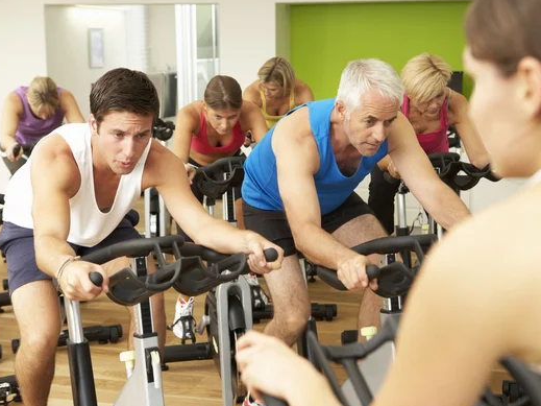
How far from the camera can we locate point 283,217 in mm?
2886

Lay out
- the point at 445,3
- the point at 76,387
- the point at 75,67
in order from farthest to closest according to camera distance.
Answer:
the point at 75,67 > the point at 445,3 > the point at 76,387

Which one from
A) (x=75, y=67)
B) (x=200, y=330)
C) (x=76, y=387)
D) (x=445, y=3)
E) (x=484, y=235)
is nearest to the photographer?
(x=484, y=235)

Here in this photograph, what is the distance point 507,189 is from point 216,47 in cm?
396

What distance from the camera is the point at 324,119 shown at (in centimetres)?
267

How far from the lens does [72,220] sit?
2.53m

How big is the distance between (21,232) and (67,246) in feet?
1.76

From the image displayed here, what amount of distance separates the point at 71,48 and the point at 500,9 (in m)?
7.92

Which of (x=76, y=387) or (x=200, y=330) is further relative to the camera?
(x=200, y=330)

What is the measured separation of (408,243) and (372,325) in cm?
83

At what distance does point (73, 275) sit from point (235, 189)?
5.95 feet

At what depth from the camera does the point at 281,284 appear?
267cm

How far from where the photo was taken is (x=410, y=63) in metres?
3.81

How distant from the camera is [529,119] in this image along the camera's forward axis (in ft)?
2.36

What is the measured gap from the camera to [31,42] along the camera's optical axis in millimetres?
7511

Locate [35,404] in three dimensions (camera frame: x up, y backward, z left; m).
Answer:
(-0.63, -2.52, 0.74)

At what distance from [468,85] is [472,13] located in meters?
6.23

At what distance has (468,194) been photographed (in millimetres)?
6111

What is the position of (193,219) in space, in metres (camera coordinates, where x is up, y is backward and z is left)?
(-0.05, -2.50, 0.24)

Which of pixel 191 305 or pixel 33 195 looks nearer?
pixel 33 195

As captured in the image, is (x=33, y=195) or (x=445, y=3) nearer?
(x=33, y=195)

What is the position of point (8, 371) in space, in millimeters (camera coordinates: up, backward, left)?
(-744, -3542, 1159)

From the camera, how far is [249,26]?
702cm
